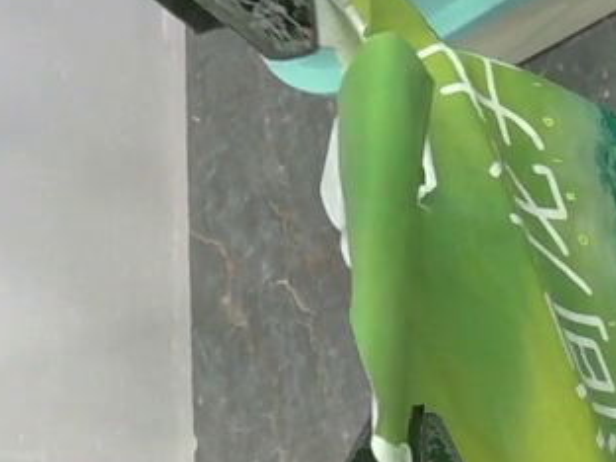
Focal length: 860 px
### Where along the depth axis is point [599, 52], counting from the camera?
~445 mm

### Is point [74, 60] nearer the camera than point [283, 384], or is it the reverse?
Point [283, 384]

### Guess how far point [502, 198] is from the lens.
~218 mm

### Which has the larger distance to the camera, point [346, 417] or point [111, 344]?
Point [111, 344]

### Point [346, 417] is how far from point [599, 52]?
~263 mm

### Where along the depth axis is point [36, 178], counting from the camera?
~633 mm

